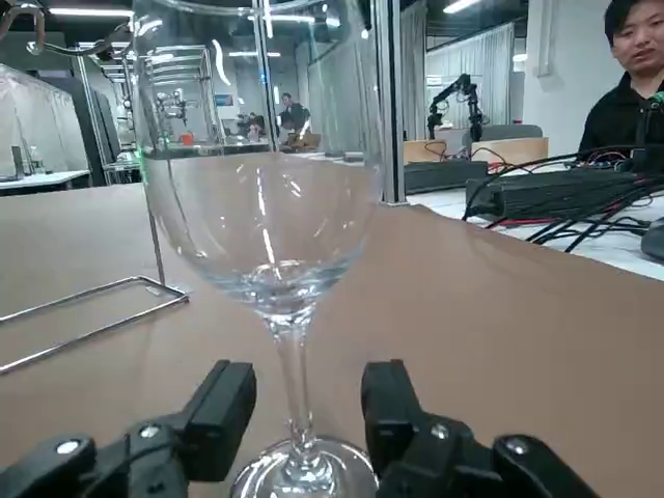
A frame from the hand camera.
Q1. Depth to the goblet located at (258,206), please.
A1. 0.4 feet

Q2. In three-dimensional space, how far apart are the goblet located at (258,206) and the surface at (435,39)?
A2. 19.4 feet

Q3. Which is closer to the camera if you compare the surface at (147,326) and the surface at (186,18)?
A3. the surface at (186,18)

